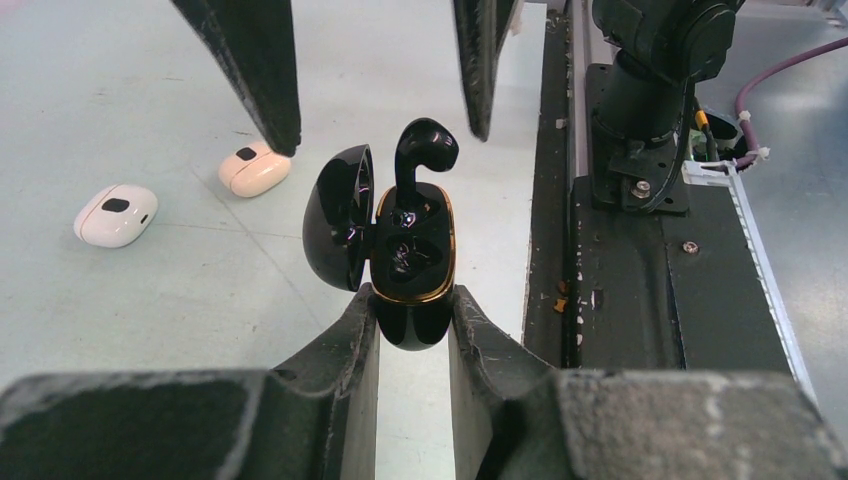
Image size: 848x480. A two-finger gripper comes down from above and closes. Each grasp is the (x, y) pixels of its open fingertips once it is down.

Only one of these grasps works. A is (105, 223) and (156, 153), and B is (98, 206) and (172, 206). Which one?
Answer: B

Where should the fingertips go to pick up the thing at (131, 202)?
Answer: [[72, 253], [172, 194]]

